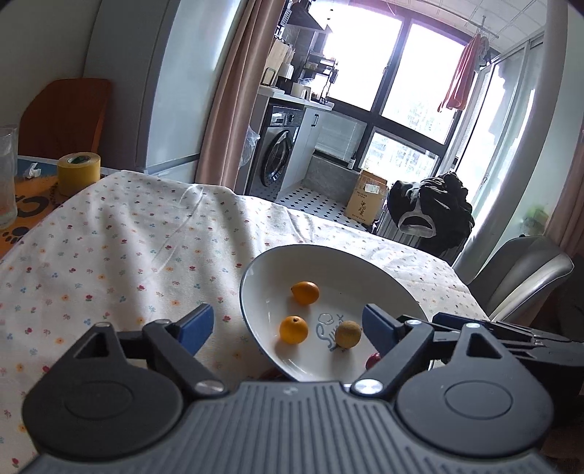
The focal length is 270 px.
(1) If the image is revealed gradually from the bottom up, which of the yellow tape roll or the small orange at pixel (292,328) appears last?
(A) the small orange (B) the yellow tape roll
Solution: B
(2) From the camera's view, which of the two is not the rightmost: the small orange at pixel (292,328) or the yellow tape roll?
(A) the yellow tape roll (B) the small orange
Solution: A
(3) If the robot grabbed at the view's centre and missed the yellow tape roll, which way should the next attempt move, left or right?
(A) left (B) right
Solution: A
